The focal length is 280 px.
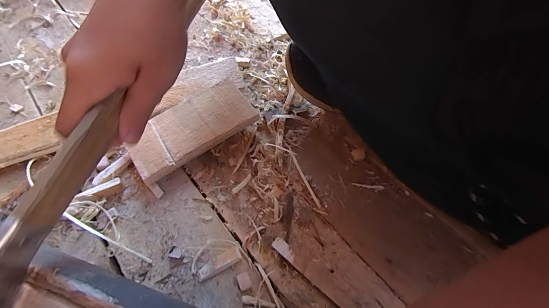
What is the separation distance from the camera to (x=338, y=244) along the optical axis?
0.251 meters

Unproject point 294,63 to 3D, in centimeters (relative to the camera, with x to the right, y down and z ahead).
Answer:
(2.1, -9.5, 29.9)

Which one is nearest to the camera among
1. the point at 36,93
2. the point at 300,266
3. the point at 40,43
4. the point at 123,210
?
the point at 300,266

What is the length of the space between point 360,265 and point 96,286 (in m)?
0.195

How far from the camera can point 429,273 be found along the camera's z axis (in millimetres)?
237

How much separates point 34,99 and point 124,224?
8.67 inches

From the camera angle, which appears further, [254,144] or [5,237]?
[254,144]

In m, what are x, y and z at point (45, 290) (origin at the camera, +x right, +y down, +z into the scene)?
(-0.136, 0.081, 0.168)

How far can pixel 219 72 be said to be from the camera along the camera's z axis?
331mm

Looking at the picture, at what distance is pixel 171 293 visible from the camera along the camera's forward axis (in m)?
0.228

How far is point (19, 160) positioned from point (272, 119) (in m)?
0.255

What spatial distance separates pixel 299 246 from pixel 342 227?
44 mm

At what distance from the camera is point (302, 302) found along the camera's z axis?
22.4 centimetres

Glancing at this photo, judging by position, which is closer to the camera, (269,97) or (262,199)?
(262,199)

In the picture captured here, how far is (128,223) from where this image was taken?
0.856 ft

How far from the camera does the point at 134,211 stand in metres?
0.266

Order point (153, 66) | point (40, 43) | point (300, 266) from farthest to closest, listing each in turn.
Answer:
1. point (40, 43)
2. point (300, 266)
3. point (153, 66)

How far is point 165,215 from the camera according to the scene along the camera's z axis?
263 millimetres

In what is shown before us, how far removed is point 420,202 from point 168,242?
238 mm

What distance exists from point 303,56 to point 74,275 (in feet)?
0.864

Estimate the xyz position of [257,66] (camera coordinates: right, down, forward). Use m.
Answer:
(-0.023, -0.115, 0.370)

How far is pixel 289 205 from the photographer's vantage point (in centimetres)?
26.9

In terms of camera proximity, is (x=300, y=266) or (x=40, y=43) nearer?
(x=300, y=266)
